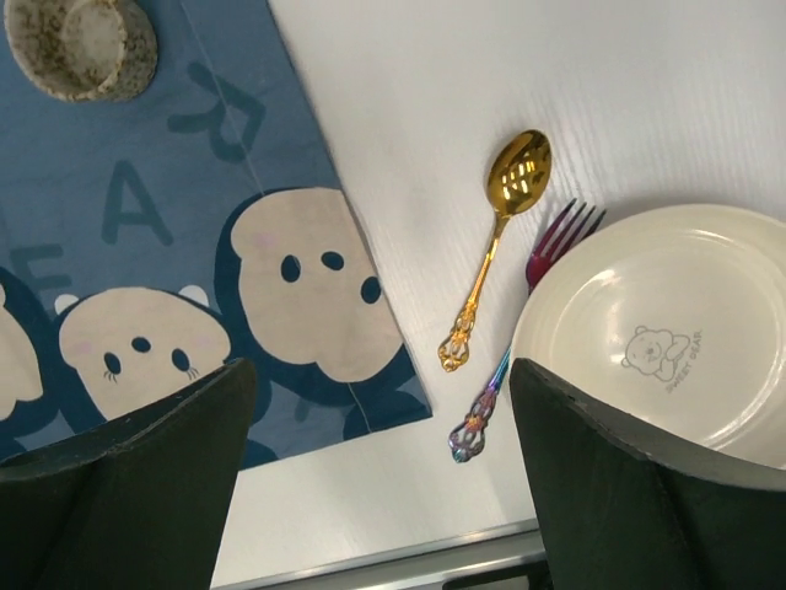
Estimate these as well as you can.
From the camera's view, which side of the gripper, left or right, is the same side the cup located at 82,49 is on?
=> left
After a quarter turn to the left, which edge would the plate located at 658,316 be closer to, the top or bottom?
=> top
Scanning the photo from right to left, which object comes up first: the cup located at 82,49 or the gold spoon located at 520,172?
=> the gold spoon
A vertical line starts at the photo's centre and slides sideways. To cross the placemat located at 181,239 before reaching a side edge, which way should it slide, left or right?
=> left
